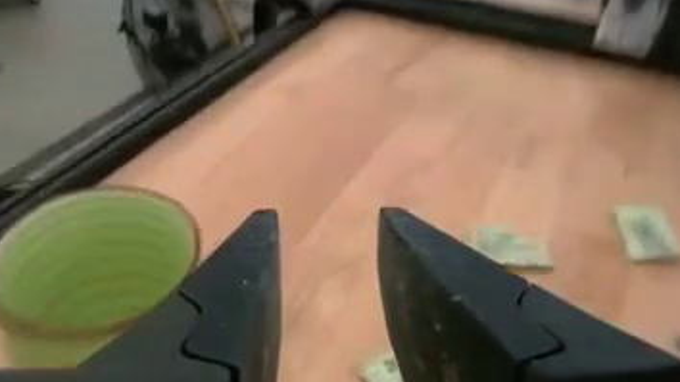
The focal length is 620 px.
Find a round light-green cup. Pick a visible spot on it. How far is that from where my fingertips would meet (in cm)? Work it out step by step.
Where the fingertips would meet: pixel (324, 228), depth ≈ 11.0 cm
Round light-green cup: pixel (97, 256), depth ≈ 28.8 cm
Forward = object depth - fingertip depth = 28.8 - 11.0 = 17.8 cm
Right of the fingertips ≈ -8.9 cm
Down from the fingertips ≈ 4.4 cm
Total distance = √(forward² + right² + down²) = √(17.8² + (-8.9)² + 4.4²) = 20.4 cm
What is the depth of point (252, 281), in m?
0.08
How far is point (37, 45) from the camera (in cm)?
277.2
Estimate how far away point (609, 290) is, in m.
0.37
